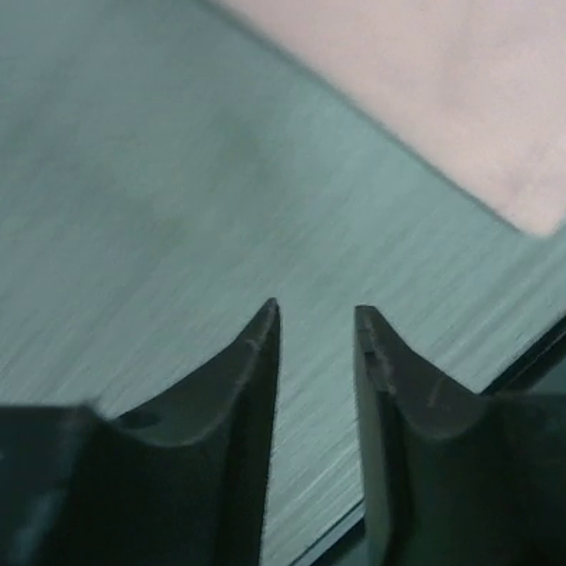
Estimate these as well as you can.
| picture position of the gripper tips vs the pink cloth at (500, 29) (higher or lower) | lower |
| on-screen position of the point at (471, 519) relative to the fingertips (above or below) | below |
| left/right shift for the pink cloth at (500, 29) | right 2.7 in |
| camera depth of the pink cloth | 8.4 in |
